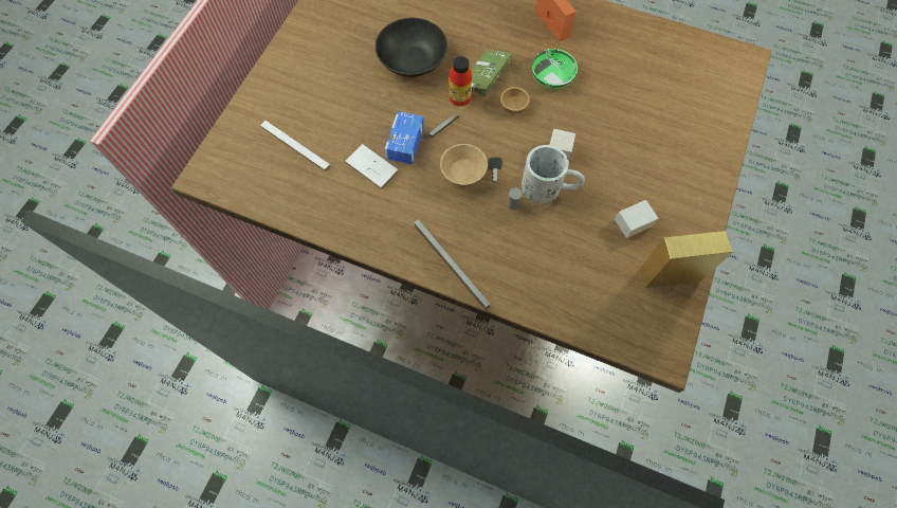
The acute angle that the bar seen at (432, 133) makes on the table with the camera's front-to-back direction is 47 degrees.
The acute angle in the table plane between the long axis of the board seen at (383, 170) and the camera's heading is 51 degrees.
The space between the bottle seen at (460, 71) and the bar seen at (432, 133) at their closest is 0.021 meters.
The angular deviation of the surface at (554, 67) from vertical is 90 degrees.
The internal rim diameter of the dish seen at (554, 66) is 0.089 meters.
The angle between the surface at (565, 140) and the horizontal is 0 degrees.
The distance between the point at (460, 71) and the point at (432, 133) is 0.131 meters.
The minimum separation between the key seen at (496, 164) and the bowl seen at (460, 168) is 0.022 meters.
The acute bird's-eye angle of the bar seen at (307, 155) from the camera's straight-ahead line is 53 degrees.
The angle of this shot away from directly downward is 23 degrees.
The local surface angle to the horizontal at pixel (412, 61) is 0 degrees.
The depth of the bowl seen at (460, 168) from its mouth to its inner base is 0.024 meters.
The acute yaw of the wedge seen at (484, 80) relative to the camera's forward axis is 32 degrees.
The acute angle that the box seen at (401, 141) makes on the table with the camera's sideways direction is 76 degrees.
